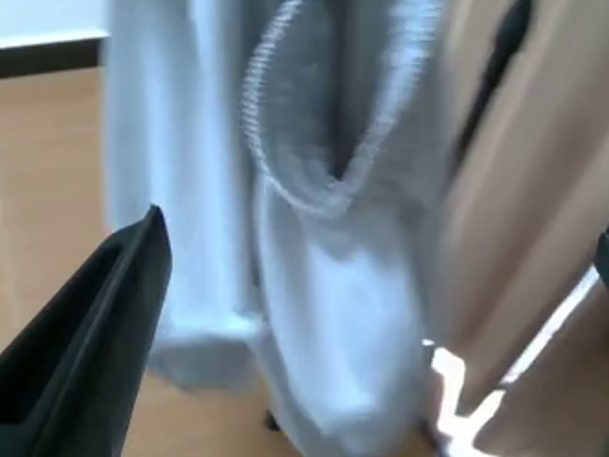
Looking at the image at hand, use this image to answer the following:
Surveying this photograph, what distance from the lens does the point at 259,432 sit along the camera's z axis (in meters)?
1.155

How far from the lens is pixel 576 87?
2.345 ft

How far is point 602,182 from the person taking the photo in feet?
2.319

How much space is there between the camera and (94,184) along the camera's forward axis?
5.497ft

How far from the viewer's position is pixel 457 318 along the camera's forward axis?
109.6 centimetres

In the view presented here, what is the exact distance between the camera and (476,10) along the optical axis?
31.98 inches

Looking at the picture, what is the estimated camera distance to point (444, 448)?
45.00 inches
